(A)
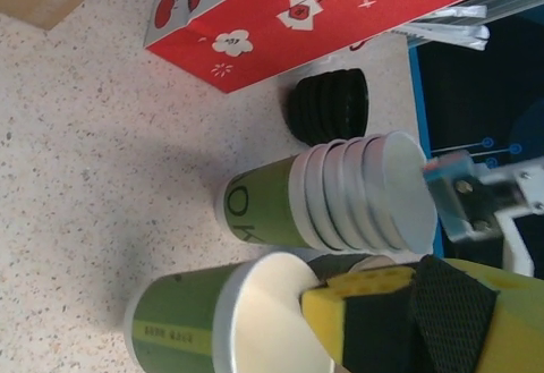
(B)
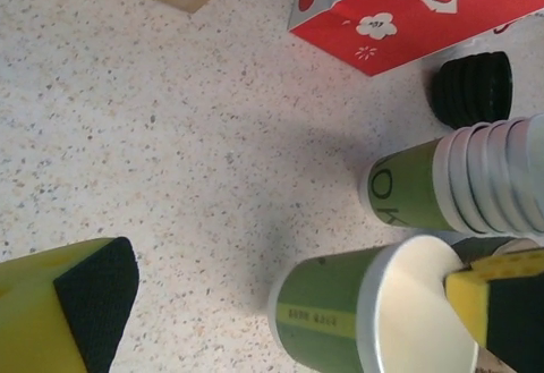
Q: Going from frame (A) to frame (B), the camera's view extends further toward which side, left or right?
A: Left.
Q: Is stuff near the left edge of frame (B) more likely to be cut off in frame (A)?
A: Yes.
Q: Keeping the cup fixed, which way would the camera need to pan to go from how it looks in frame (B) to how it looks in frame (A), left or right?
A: Right.
